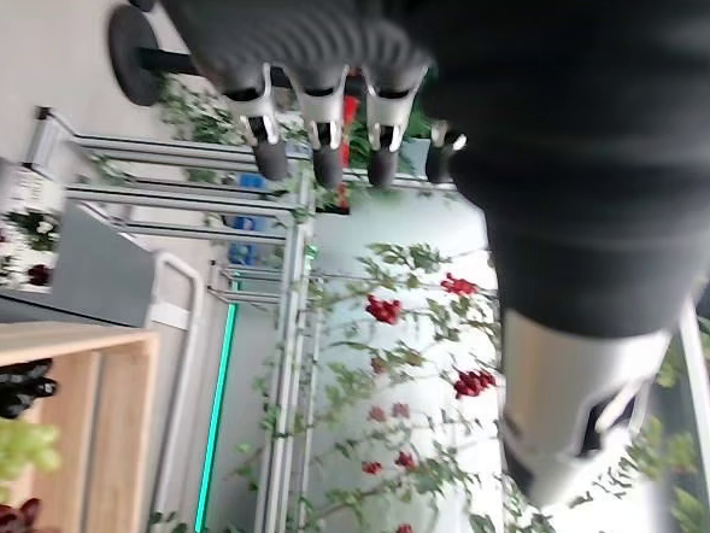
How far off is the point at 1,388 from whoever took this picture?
33.9 cm
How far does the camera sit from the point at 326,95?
14.4 cm
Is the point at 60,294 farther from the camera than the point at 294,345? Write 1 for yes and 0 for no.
0
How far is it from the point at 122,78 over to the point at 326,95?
132.8 cm
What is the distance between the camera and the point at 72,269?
48.7 cm
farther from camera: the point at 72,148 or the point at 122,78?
the point at 122,78
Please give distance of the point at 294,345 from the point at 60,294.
44.0 cm
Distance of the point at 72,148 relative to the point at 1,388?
82.2 cm
